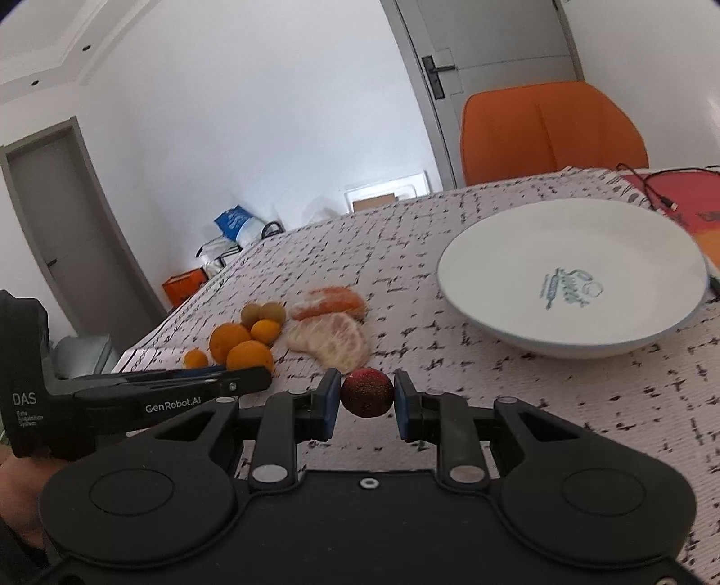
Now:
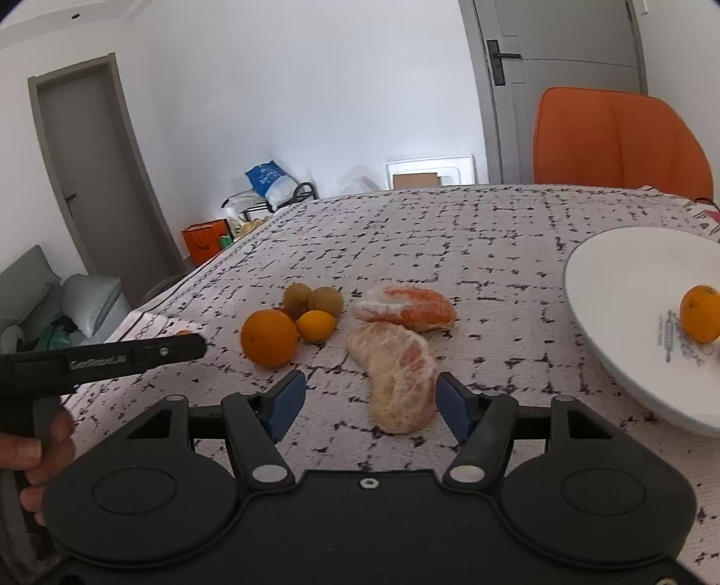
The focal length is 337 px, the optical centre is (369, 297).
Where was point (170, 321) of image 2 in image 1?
[158, 351]
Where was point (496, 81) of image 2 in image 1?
[436, 95]
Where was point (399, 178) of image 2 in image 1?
[358, 204]
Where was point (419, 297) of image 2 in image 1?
[331, 291]
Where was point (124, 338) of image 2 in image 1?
[123, 370]
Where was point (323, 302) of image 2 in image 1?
[269, 314]
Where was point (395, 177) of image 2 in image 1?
[354, 203]
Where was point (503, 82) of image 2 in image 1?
[442, 95]
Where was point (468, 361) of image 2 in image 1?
[375, 337]
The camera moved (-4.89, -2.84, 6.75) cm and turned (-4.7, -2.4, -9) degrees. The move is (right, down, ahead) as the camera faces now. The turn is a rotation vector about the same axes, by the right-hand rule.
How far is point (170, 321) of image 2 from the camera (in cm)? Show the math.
Same point in image 1: (158, 351)
Lens distortion: too large to triangulate
Depth ≈ 31.5 cm
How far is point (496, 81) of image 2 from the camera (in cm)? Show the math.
Same point in image 1: (436, 95)
Lens distortion: too large to triangulate
Depth ≈ 125.4 cm
